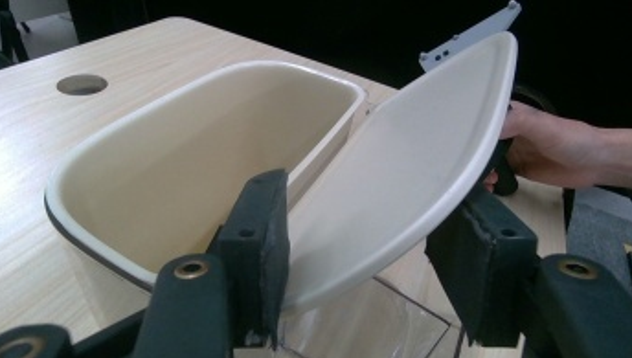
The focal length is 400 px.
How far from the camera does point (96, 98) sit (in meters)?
0.43

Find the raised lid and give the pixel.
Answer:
(406, 167)

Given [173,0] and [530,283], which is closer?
[530,283]

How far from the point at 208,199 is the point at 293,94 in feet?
0.26

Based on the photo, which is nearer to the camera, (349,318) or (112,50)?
(349,318)

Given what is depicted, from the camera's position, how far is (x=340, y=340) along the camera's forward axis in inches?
10.11

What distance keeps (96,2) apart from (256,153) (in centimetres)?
165.9

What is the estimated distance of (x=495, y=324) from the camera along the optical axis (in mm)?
76

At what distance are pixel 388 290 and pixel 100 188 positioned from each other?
208 millimetres

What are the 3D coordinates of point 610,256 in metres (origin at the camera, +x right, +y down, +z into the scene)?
(0.982, 0.257, 1.308)

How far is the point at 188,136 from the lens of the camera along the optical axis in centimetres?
20.5

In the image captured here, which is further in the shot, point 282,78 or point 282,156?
point 282,156

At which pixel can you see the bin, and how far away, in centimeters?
[206, 153], 22.2 centimeters

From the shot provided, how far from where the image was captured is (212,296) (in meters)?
0.06

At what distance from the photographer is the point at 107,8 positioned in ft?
4.90

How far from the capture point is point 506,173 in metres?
0.37

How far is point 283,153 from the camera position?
0.26 meters

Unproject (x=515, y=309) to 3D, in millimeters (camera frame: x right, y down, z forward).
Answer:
(38, 25, 75)

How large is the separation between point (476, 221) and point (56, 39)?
2.08 meters
